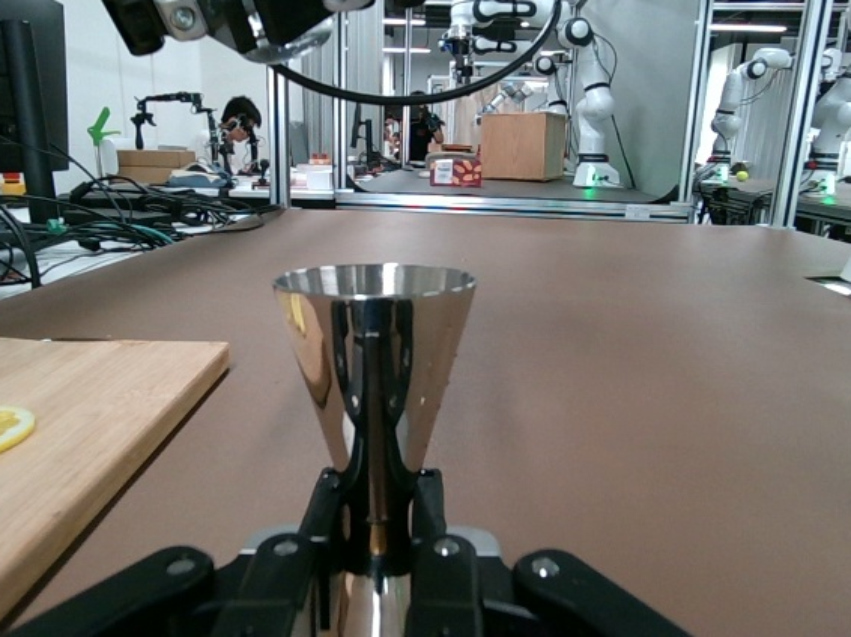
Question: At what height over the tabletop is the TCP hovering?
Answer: Approx. 6.1 cm.

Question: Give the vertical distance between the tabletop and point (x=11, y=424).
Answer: Approx. 2.3 cm.

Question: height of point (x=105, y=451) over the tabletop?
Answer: Approx. 1.9 cm.

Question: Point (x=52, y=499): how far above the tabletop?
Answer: Approx. 1.9 cm.

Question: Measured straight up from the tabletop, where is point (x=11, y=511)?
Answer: Approx. 1.9 cm.

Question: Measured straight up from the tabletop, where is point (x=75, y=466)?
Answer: Approx. 1.8 cm.

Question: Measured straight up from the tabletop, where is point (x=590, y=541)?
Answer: Approx. 0.0 cm.

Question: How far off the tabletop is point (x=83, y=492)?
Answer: Approx. 1.8 cm.

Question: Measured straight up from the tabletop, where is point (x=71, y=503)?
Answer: Approx. 1.8 cm.

